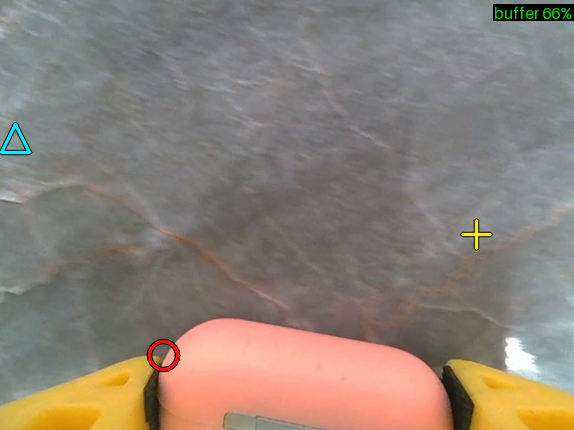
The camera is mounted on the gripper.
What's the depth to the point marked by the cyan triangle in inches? 4
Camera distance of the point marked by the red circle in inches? 4
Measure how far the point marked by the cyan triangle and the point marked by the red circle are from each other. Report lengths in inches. 2
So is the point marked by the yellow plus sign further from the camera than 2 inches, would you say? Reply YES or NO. YES
